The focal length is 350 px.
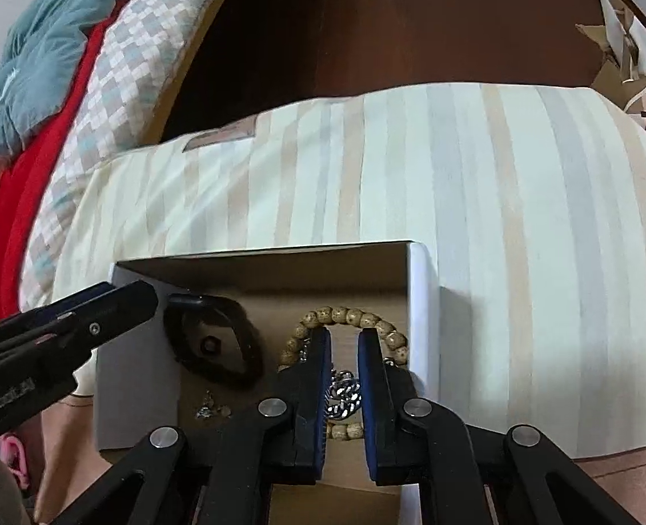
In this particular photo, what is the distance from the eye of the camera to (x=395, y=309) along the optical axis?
18.4 cm

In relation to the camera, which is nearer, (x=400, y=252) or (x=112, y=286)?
(x=400, y=252)

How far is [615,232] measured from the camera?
0.14m

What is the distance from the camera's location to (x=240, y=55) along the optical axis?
1082 millimetres

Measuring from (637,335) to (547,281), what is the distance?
0.06 m

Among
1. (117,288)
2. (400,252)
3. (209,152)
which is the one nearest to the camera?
(400,252)

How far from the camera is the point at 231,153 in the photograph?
0.876 feet

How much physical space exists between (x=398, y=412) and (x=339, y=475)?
12.3 centimetres

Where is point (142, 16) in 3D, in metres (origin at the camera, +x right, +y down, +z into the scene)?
(-0.351, -0.455, 0.479)

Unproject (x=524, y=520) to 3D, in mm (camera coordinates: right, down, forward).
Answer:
(37, 50, 45)

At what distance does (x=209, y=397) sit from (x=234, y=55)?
1241 mm

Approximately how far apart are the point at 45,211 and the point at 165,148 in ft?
0.73

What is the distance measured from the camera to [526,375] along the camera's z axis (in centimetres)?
14.9

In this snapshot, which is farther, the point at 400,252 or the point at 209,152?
the point at 209,152

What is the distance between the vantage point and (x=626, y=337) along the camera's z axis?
128 millimetres

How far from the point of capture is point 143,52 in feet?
1.47

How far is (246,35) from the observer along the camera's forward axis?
1.12 meters

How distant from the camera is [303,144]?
23.8cm

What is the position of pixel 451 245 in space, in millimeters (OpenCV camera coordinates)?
(70, -9, 183)

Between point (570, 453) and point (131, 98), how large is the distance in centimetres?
61.1

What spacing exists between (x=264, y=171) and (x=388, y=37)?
2.841 ft

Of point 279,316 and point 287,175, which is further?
point 287,175

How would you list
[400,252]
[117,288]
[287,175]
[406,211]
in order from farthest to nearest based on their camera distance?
[287,175] → [406,211] → [117,288] → [400,252]
